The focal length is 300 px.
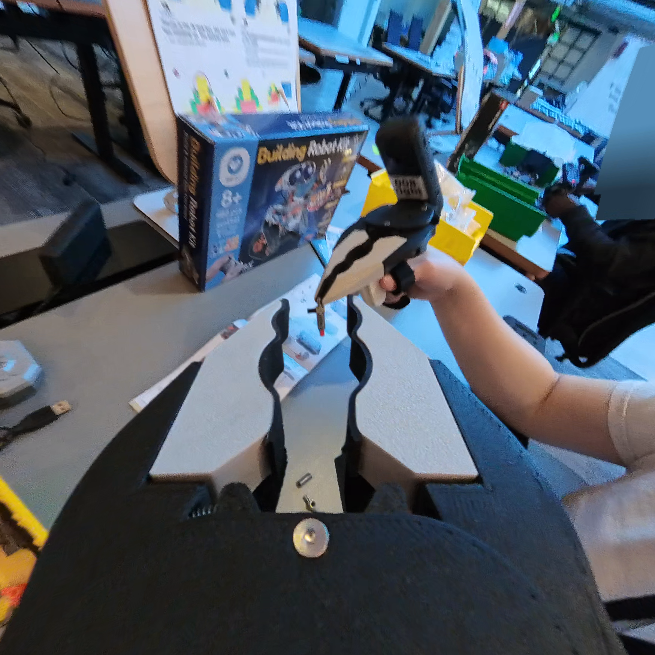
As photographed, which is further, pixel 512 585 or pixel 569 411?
pixel 569 411

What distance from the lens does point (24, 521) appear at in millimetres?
178

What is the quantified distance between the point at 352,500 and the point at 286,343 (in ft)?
0.71

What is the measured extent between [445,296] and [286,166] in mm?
271

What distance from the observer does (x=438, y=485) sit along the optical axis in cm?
6.3

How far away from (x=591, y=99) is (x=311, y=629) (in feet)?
14.07

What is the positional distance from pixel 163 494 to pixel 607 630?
75mm

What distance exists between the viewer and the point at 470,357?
419mm

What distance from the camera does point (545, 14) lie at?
481.2 cm

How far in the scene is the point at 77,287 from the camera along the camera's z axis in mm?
397

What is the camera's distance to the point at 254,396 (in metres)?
0.08

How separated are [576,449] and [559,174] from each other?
158.0 centimetres

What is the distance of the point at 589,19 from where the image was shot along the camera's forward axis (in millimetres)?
4631

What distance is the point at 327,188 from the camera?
0.53 m

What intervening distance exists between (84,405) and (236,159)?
314mm

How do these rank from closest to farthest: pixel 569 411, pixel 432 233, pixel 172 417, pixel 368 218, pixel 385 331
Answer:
pixel 172 417 < pixel 385 331 < pixel 432 233 < pixel 368 218 < pixel 569 411

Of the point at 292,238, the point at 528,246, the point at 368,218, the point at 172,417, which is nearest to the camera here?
the point at 172,417

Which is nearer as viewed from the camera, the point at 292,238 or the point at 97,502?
the point at 97,502

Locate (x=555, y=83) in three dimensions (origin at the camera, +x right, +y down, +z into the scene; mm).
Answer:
(3704, -3984, 5015)

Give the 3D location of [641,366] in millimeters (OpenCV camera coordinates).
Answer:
(2211, 270, 2194)

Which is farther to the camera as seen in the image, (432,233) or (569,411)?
(569,411)

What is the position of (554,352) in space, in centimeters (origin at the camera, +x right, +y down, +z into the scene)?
(136.1, 14.9, 185.5)

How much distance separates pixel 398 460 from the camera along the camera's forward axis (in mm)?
66
